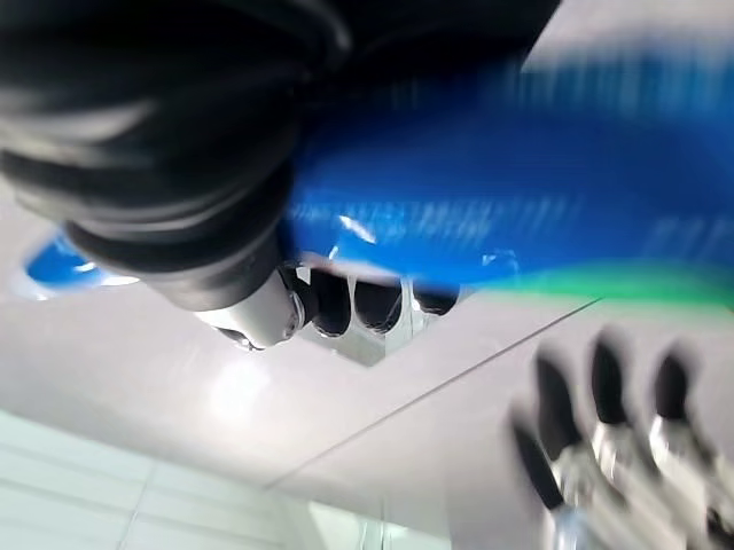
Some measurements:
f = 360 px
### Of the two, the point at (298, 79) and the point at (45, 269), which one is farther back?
the point at (45, 269)

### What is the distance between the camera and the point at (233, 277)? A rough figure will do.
78 mm, roughly.

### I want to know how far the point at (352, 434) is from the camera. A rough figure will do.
I'd estimate 1094 mm.

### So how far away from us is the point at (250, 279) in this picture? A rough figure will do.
It's about 84 mm away.

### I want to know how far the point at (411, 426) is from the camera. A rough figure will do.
1042 mm from the camera.

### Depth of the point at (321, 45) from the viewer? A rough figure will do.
Approximately 58 mm.

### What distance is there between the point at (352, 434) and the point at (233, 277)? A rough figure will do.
Roughly 1107 mm.

